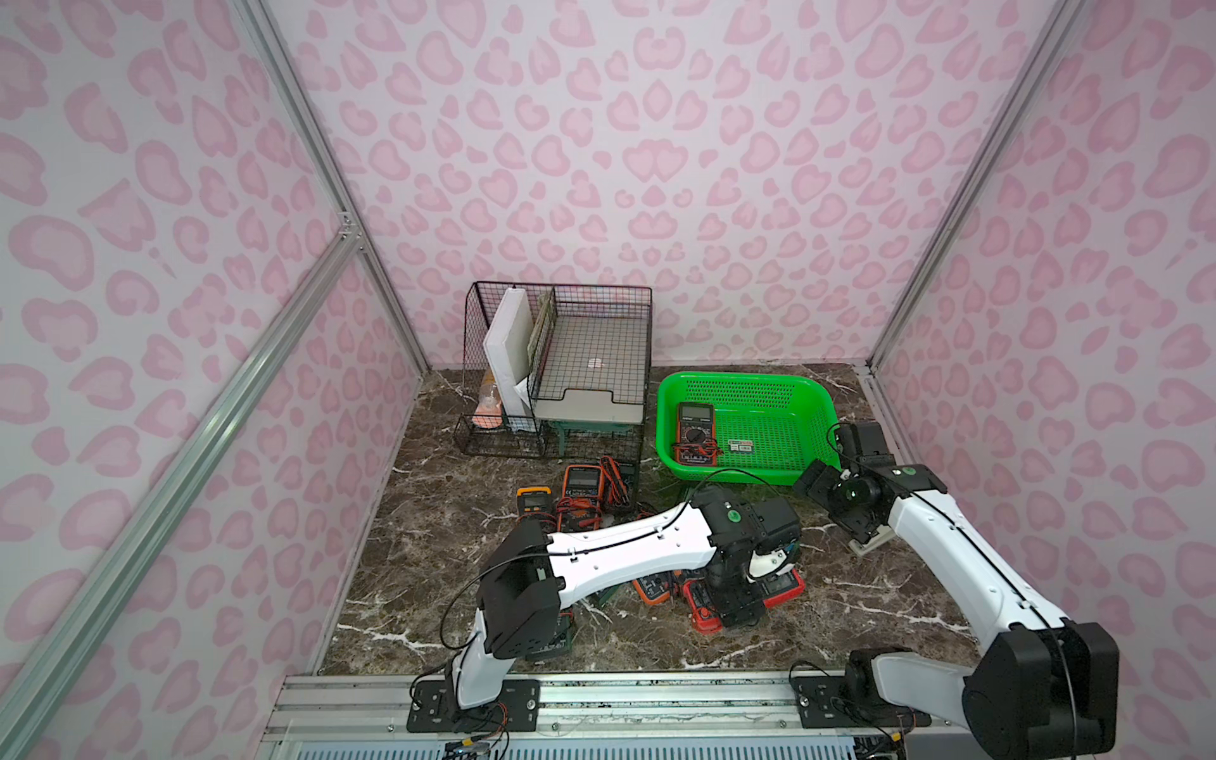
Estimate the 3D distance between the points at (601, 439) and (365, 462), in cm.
51.4
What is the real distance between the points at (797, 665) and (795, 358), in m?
0.76
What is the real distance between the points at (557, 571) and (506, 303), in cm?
67.0
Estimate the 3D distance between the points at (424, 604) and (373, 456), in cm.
37.7
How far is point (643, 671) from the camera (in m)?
0.79
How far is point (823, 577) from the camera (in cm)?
87.9
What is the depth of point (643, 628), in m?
0.83
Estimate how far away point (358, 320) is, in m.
0.99
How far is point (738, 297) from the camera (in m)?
1.13
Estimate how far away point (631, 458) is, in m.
1.05
